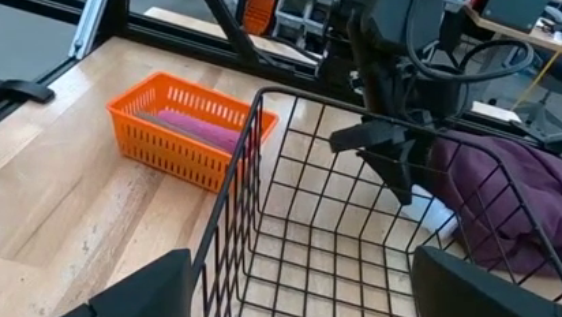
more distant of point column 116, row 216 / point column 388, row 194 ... Point column 388, row 194
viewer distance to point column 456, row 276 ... 8.7 cm
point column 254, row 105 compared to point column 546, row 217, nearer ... Point column 254, row 105
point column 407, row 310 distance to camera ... 38.0 cm
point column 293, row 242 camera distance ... 41.3 cm
